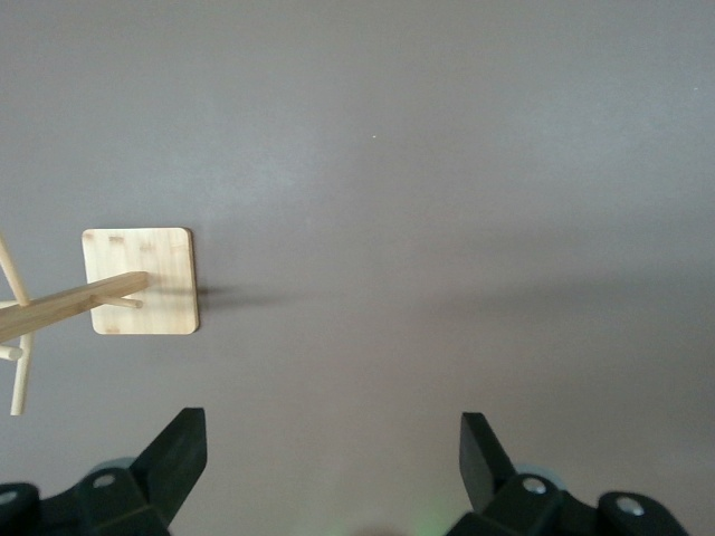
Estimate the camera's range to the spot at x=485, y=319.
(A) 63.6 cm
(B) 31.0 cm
A
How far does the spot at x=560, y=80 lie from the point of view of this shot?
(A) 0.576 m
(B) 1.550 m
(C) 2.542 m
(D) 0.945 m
A
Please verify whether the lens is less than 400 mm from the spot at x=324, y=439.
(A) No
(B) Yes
A
